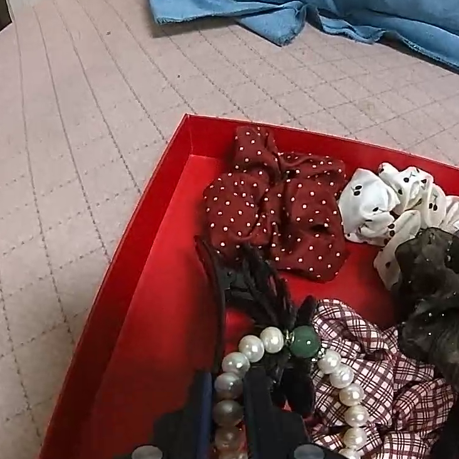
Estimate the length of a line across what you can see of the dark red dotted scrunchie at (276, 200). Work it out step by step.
True span ≈ 7.0 cm
Edge pixels: (209, 186), (339, 215)
Span in pixels = √((339 − 209)² + (215 − 186)²) = 133 px
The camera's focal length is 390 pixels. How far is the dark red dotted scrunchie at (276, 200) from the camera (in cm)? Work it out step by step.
Depth = focal length × true span / span in pixels = 390 × 7.0 / 133 = 20.5 cm
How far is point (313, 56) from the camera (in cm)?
35.2
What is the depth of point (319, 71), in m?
0.33
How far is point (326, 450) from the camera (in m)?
0.08
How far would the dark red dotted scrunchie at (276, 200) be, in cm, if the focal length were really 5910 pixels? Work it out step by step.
Depth = focal length × true span / span in pixels = 5910 × 7.0 / 133 = 311.1 cm
